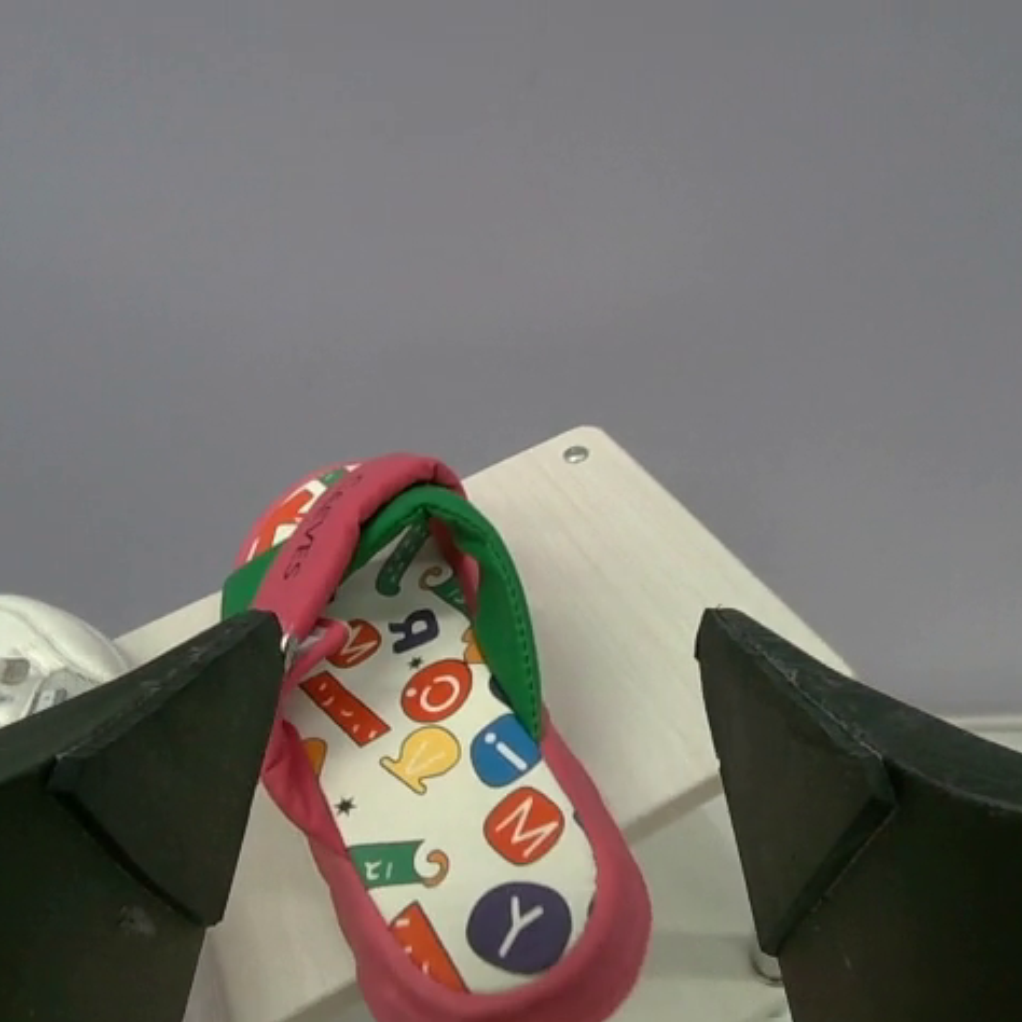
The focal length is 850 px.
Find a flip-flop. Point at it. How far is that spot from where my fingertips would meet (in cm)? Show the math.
Where the fingertips would meet: at (488, 621), depth ≈ 14.9 cm
Flip-flop: at (475, 861), depth ≈ 23.4 cm
Forward = object depth − fingertip depth = 23.4 − 14.9 = 8.5 cm
Right of the fingertips ≈ -0.7 cm
Down from the fingertips ≈ 7.6 cm
Straight-line distance = √(forward² + right² + down²) = √(8.5² + (-0.7)² + 7.6²) = 11.4 cm
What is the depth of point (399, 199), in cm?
41.7
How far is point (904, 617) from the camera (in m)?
0.586
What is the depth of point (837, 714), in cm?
9.3
